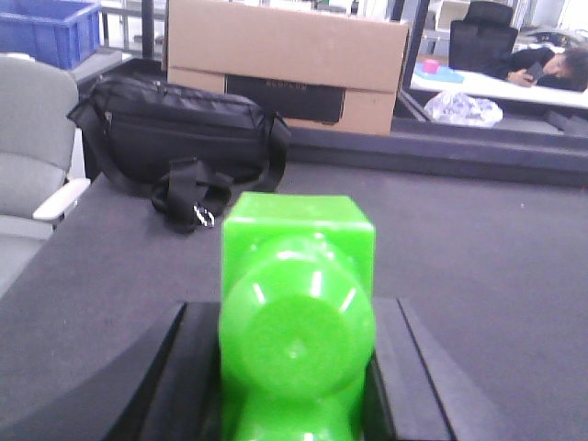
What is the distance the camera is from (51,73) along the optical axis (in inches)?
42.42

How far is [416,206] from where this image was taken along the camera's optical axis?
2.680 feet

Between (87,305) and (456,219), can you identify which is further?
(456,219)

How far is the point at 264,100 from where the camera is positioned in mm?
892

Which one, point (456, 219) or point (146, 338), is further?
point (456, 219)

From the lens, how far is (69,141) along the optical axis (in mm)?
1114

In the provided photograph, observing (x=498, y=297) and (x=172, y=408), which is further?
(x=498, y=297)

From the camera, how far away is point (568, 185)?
3.216 feet

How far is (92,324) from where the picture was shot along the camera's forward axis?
477mm

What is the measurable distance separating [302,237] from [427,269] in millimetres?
588

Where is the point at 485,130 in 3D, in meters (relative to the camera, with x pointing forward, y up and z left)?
(1.141, 0.173, -0.506)

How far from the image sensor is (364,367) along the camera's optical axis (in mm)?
81

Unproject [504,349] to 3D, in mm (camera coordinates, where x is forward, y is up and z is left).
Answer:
(508, -167, -246)

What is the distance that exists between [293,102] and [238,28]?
0.172 meters

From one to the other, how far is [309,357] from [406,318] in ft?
0.099

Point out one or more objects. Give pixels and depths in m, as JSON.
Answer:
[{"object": "blue bin", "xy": [46, 31], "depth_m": 1.317}, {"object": "glossy green block", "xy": [296, 266], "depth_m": 0.079}]

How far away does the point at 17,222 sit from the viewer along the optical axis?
118.3cm

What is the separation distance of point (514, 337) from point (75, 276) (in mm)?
521
